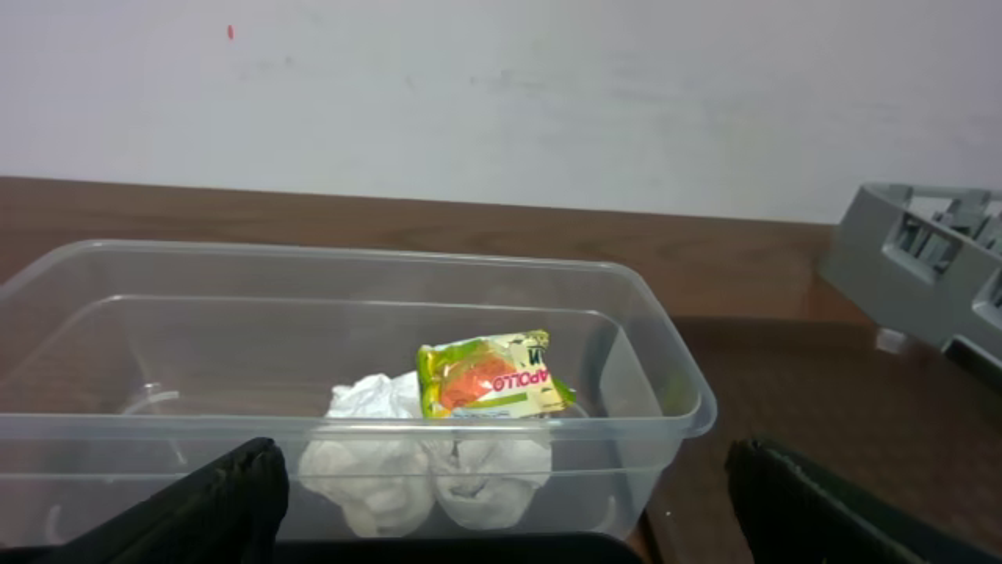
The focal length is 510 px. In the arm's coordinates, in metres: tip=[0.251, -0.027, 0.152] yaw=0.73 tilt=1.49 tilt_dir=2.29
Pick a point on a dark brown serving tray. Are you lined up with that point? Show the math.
Dark brown serving tray: at (882, 412)
Where the gripper would land if lowered straight down: below the picture
Offset right in the picture ~ 0.295 m
Offset up in the picture ~ 0.202 m
Picture right, in the arm's axes = (cos(yaw), sin(yaw)) = (cos(0.73), sin(0.73)) = (0.745, 0.667)
Picture up, in the arm's axes = (-sin(yaw), cos(yaw)) = (-0.667, 0.745)
Move = offset right * picture right + offset up * picture up = 0.295 * (0.745, 0.667) + 0.202 * (-0.667, 0.745) = (0.085, 0.347) m
Target = tip + move = (0.251, -0.027) + (0.085, 0.347) = (0.336, 0.320) m
Distance to move = sqrt(0.085**2 + 0.347**2) = 0.357 m
Lined up (within 0.02 m)? 0.357 >= 0.02, so no
